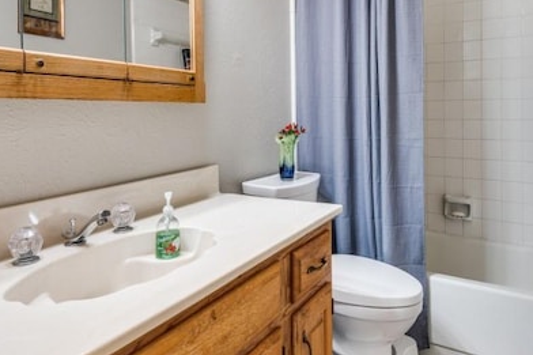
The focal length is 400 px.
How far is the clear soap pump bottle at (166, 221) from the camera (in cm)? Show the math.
Edges: (167, 191), (167, 260)
Physical size ≈ 17.5 cm
Size in the image = 260 − 191 = 69 px
Distance from the camera = focal length × physical size ÷ size in the image = 400 × 17.5 ÷ 69 = 101.4 cm
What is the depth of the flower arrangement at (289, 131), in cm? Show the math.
Edges: (277, 132), (306, 129)
Physical size ≈ 12.7 cm
Size in the image = √((306 − 277)² + (132 − 129)²) = 29 px
Distance from the camera = focal length × physical size ÷ size in the image = 400 × 12.7 ÷ 29 = 175.2 cm
